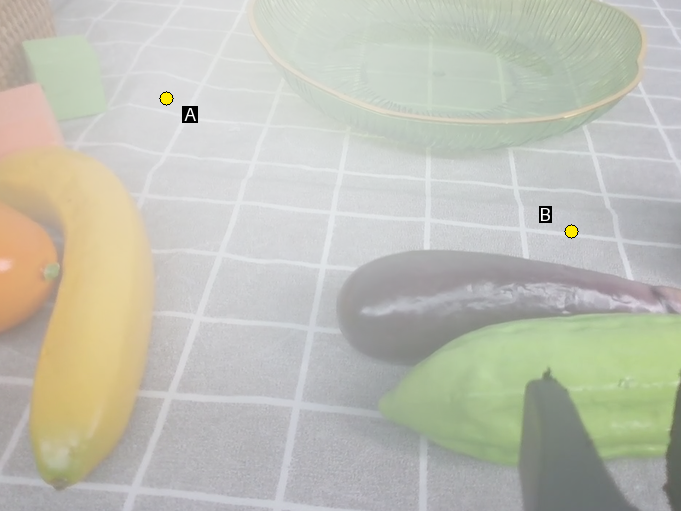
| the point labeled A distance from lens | 42 centimeters. |
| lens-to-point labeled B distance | 33 centimeters. |
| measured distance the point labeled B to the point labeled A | 26 centimeters. |
